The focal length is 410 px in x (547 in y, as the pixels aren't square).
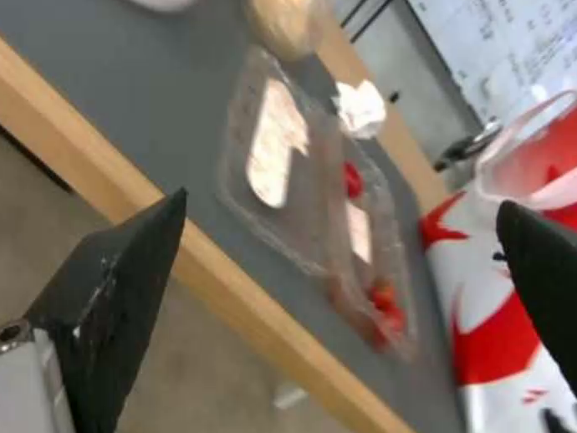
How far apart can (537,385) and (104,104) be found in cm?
42.7

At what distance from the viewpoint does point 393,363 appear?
1.229 ft

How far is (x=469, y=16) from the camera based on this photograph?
9.668 feet

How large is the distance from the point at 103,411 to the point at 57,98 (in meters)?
0.160

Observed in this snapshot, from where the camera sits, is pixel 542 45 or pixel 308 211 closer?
pixel 308 211

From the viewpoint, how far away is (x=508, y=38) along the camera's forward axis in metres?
2.984

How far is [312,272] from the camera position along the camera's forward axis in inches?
12.65

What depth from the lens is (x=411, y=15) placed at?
3.234m

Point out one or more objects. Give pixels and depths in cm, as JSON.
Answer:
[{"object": "tray", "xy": [318, 196], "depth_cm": 38.8}]

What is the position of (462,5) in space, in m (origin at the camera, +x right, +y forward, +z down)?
(1.280, 2.918, -1.171)

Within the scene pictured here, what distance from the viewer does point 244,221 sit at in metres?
0.283

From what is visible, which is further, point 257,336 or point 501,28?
point 501,28

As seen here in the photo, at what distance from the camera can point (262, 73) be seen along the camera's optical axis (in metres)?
0.409

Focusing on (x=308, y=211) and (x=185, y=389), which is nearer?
(x=308, y=211)

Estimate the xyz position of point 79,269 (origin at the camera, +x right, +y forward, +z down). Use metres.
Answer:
(-0.045, 0.089, 0.008)

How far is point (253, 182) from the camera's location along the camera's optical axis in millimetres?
318

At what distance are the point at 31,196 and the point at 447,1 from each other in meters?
2.843

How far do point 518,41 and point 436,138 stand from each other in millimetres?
979
